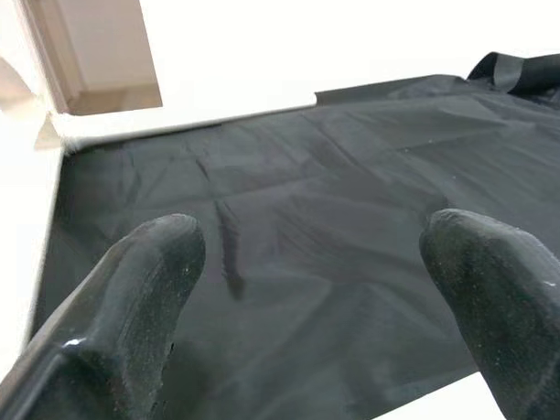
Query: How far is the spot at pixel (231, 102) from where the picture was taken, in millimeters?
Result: It's 587 mm away.
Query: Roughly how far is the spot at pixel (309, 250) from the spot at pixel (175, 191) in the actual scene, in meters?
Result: Somewhere around 0.16 m.
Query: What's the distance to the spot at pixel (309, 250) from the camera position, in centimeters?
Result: Around 30 cm.
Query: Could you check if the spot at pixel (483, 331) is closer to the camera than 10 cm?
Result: yep
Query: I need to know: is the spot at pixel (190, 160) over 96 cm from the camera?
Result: nope
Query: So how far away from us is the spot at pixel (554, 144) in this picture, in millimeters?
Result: The spot at pixel (554, 144) sits about 482 mm away.
